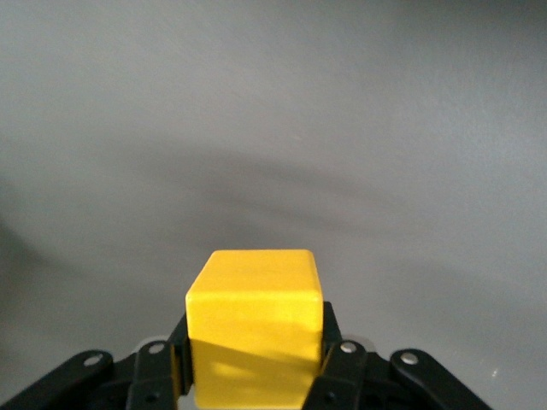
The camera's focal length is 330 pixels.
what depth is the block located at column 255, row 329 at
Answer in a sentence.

The range from the camera to the block located at column 255, row 329 is 118 millimeters.

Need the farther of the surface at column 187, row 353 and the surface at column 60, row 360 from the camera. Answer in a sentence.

Ranking the surface at column 187, row 353 and the surface at column 60, row 360 by depth, the farther comes out as the surface at column 60, row 360.

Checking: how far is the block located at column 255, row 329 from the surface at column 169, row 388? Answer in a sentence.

The segment joining the block located at column 255, row 329 and the surface at column 169, row 388 has a length of 37 millimeters.

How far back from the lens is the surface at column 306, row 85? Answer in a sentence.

Seen from the camera, the surface at column 306, row 85 lies at a depth of 305 millimeters.

